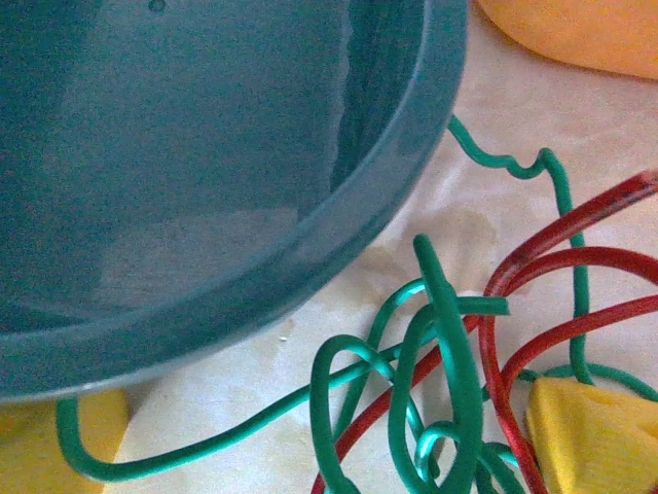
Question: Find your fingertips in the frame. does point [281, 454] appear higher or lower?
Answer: lower

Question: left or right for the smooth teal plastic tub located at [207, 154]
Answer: left

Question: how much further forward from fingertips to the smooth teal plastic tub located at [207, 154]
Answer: 4.6 cm

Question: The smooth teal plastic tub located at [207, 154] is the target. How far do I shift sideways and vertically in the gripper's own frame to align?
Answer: 3.4 cm to the left and 4.6 cm up

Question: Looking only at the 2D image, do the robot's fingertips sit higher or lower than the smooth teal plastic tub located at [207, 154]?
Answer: lower

